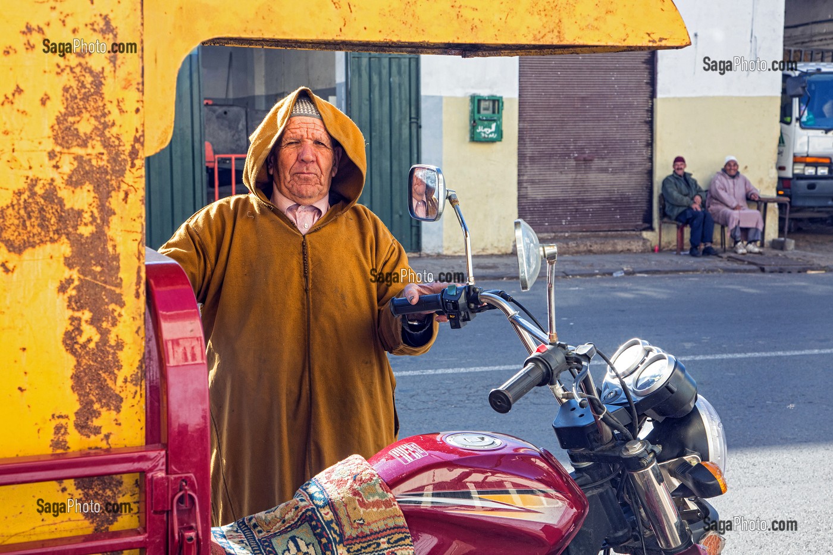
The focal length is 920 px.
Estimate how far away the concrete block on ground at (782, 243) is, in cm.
1413.3
